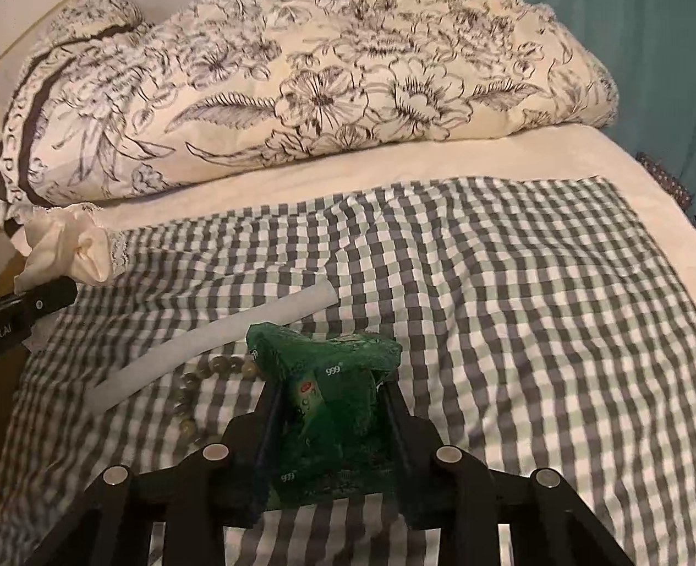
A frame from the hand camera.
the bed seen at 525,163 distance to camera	343mm.
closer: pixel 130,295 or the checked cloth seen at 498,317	The checked cloth seen at 498,317.
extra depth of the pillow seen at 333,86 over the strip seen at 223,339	114mm.
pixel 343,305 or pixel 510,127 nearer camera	Pixel 343,305.
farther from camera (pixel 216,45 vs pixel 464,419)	Pixel 216,45.
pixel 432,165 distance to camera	359mm.
